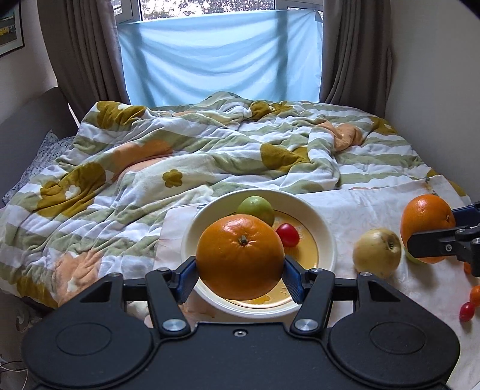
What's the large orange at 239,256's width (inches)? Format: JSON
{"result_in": 1.9}
